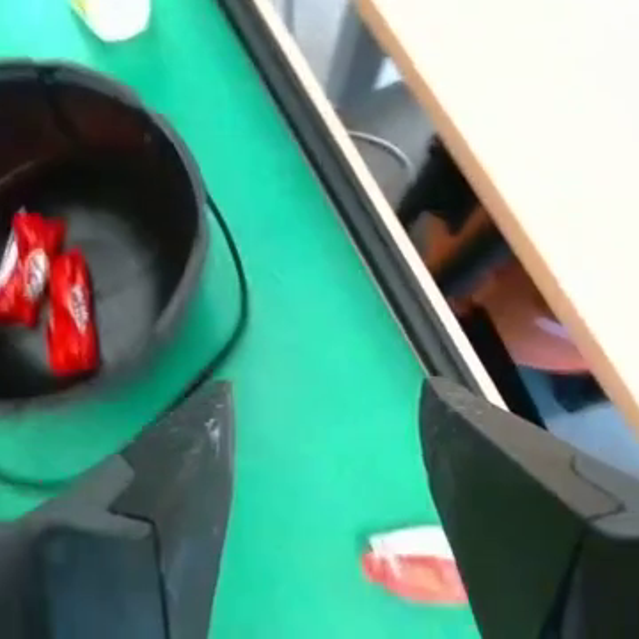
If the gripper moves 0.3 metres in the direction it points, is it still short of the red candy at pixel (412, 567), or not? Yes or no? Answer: no
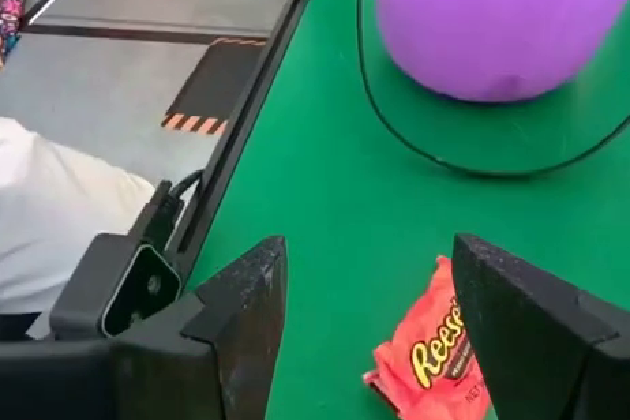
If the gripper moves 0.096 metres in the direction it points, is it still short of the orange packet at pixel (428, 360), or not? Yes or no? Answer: no
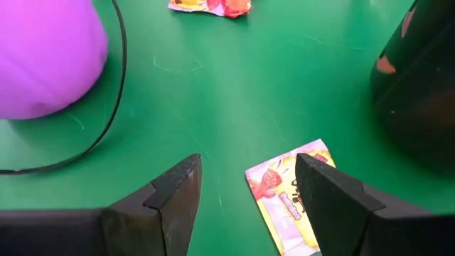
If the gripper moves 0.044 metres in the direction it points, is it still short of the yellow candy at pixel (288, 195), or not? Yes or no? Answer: yes
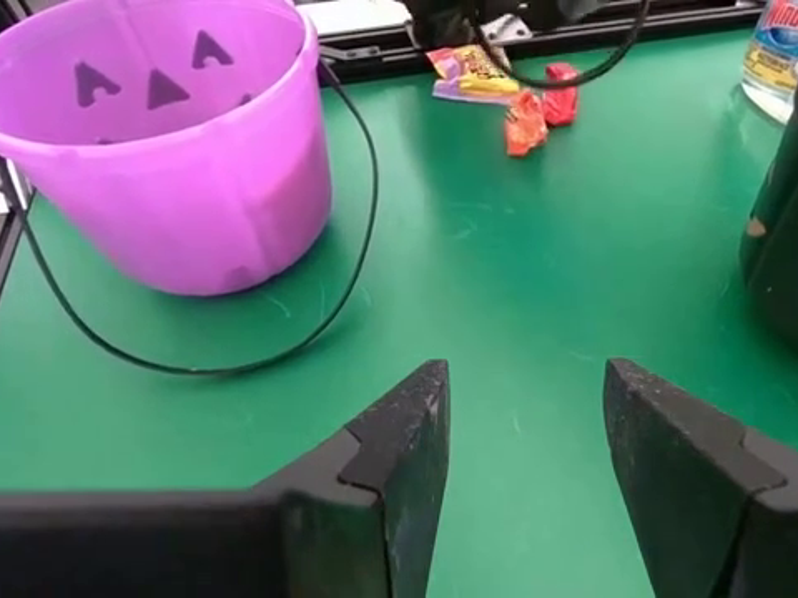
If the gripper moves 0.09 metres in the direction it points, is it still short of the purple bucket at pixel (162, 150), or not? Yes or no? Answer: yes
